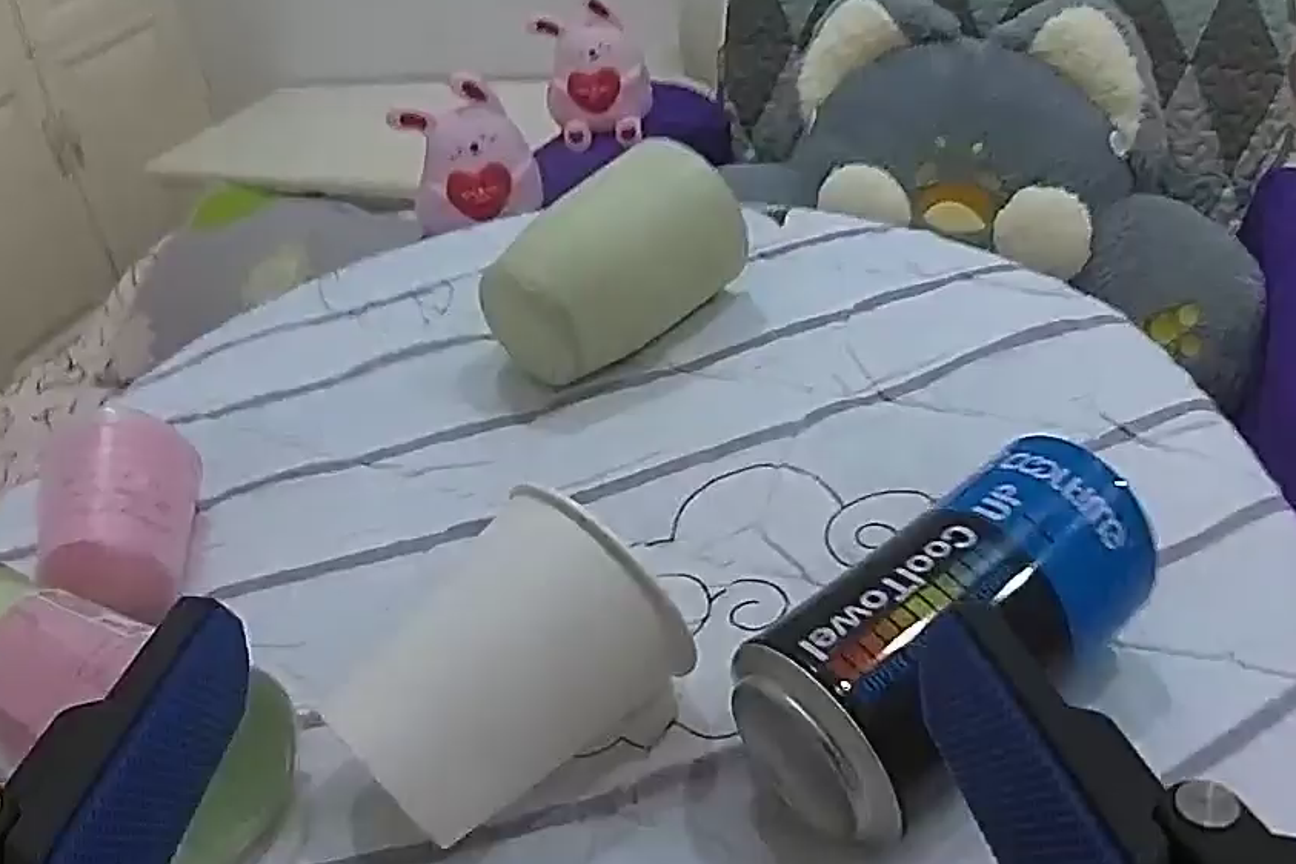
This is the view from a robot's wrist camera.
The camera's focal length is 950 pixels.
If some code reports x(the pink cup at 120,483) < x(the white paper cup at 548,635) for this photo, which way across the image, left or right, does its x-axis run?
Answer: Right.
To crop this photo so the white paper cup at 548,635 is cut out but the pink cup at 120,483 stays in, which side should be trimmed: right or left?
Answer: Right.
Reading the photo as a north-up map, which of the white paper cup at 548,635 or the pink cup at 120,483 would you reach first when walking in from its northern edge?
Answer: The pink cup.
